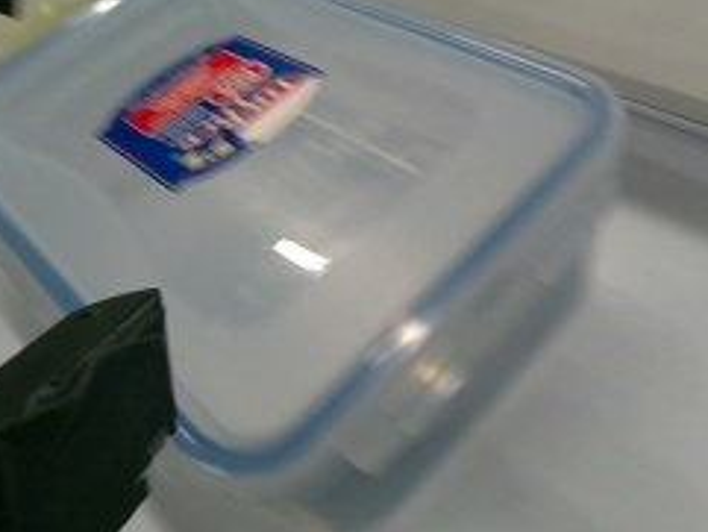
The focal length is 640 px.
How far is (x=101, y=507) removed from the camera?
0.240 feet

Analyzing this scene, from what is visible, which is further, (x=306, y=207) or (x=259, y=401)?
(x=306, y=207)

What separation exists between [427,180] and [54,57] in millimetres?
139

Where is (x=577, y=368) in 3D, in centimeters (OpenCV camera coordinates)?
(6.4, 2.9, 17.7)

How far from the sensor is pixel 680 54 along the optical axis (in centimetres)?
22.1

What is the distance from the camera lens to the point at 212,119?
7.00 inches

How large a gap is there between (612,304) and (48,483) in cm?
16.2

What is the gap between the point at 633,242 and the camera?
0.645 ft

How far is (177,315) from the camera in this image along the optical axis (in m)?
0.14

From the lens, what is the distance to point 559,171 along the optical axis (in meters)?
0.14

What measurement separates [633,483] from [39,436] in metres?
0.14

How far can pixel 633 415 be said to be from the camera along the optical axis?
16.5 cm

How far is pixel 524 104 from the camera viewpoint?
0.15 m

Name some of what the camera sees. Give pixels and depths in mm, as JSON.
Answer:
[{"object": "box", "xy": [277, 218], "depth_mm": 151}]

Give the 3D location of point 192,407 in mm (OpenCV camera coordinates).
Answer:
(-31, 27, 127)

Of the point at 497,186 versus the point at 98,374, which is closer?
the point at 98,374

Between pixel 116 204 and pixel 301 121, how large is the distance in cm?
5.1
